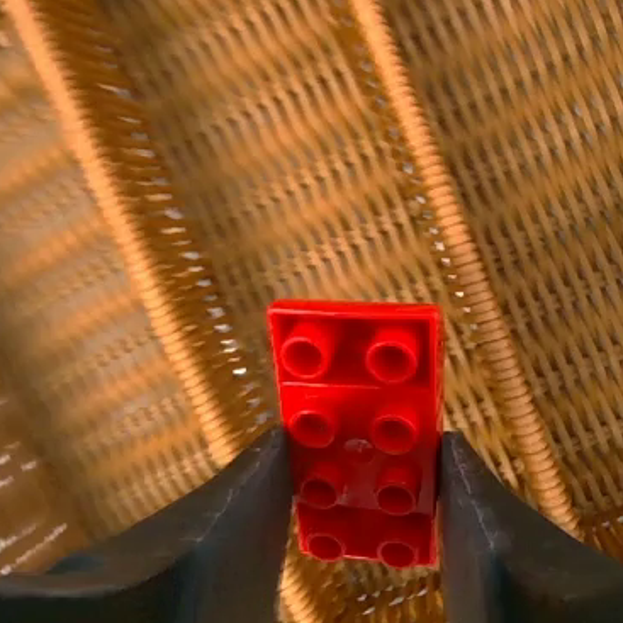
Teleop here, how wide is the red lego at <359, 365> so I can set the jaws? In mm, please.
around 31 mm
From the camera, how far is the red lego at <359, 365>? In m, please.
around 0.133 m
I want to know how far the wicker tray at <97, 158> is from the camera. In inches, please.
around 7.4 in
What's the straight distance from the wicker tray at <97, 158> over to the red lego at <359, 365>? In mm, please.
around 111 mm
